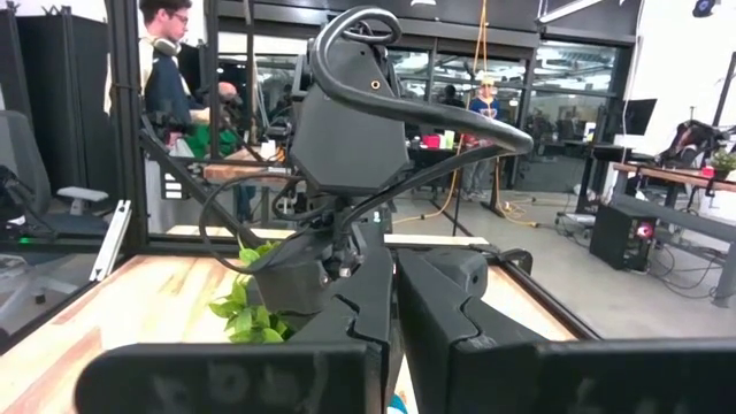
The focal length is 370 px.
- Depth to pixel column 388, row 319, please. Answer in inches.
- 2.6 in.
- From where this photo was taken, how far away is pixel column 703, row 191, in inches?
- 117.8 in.
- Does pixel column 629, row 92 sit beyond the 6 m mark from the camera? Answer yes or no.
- No.
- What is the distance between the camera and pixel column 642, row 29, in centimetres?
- 454.7 cm.
